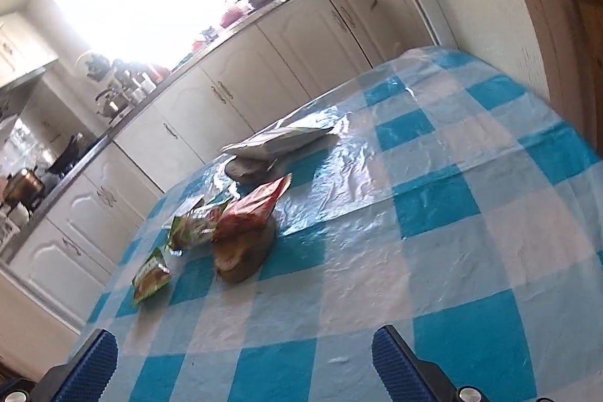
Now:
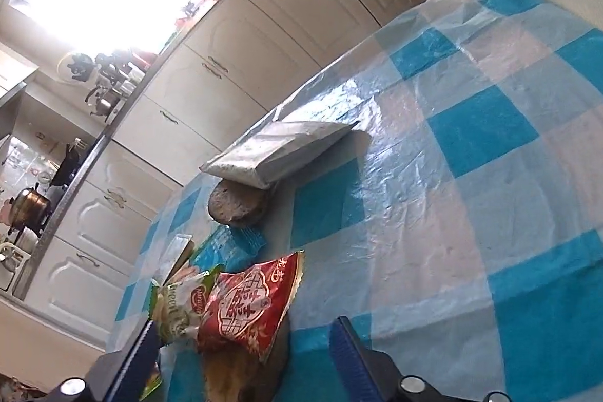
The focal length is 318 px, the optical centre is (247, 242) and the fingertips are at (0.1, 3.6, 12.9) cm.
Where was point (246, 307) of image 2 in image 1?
[254, 201]
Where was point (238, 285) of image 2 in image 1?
[247, 196]
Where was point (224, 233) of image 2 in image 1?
[232, 189]
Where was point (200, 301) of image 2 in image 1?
[216, 215]
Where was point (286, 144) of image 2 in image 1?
[286, 133]
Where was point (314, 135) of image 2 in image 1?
[305, 131]
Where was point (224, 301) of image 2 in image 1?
[237, 204]
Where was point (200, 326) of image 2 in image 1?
[218, 223]
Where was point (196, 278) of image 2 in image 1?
[212, 205]
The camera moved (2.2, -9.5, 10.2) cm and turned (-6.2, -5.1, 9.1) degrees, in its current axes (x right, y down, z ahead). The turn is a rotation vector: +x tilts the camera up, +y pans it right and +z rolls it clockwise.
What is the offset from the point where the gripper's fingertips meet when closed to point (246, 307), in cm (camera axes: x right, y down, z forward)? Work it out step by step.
Same point in image 1: (254, 201)
Lens distortion: small
With the camera's turn undone = (254, 201) rotated by (6.2, 5.1, -9.1) degrees = (273, 162)
Disparity in y = 162 - 307 = -145 px
Pixels from centre = 162 - 242 = -80 px
Depth = (focal length * move down - pixels from centre * move ahead) / disparity = (318 * (-9.5) - (-80) * 10.2) / (-145) = (-3021 - (-816)) / (-145) = -2205 / (-145) = 15.2 cm
Right of the camera = (x - centre x) * depth / focal length = (246 - 247) * 15.2 / 318 = 0.0 cm
Down from the camera = (y - centre y) * depth / focal length = (307 - 242) * 15.2 / 318 = 3.1 cm
Offset = (right, down, depth) - fingertips = (0.0, 3.1, 15.2) - (0.1, 3.6, 12.9) = (-0.1, -0.5, 2.3) cm
Between the fingers? no
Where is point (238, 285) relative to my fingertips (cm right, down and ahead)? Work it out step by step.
Same point in image 1: (247, 196)
Lens distortion: small
With the camera's turn undone = (247, 196) rotated by (6.2, 5.1, -9.1) degrees = (265, 158)
Disparity in y = 158 - 285 = -127 px
Pixels from centre = 158 - 242 = -84 px
Depth = (focal length * move down - pixels from centre * move ahead) / disparity = (318 * (-9.5) - (-84) * 10.2) / (-127) = (-3021 - (-856.8)) / (-127) = -2164.2 / (-127) = 17.0 cm
Right of the camera = (x - centre x) * depth / focal length = (238 - 247) * 17.0 / 318 = -0.5 cm
Down from the camera = (y - centre y) * depth / focal length = (285 - 242) * 17.0 / 318 = 2.3 cm
Offset = (right, down, depth) - fingertips = (-0.5, 2.3, 17.0) - (0.1, 3.6, 12.9) = (-0.6, -1.3, 4.1) cm
Between the fingers? no
